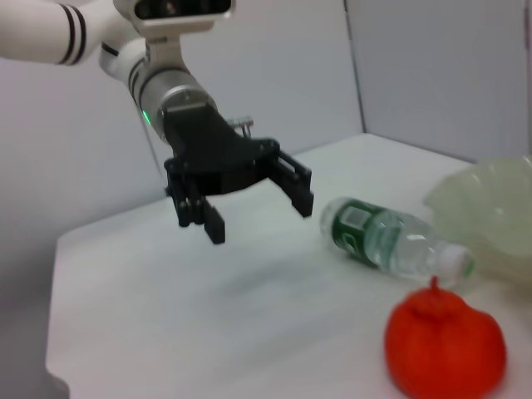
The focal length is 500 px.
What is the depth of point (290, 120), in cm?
95.4
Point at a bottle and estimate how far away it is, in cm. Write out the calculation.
Pixel: (392, 241)
Edges: (388, 272), (405, 213)
Span in pixels = √((405 - 388)² + (272 - 213)²) = 61 px
Actual span ≈ 6.1 cm
Depth = focal length · actual span / span in pixels = 500 · 6.1 / 61 = 50.0 cm
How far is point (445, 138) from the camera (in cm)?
78.4
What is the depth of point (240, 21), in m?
0.866
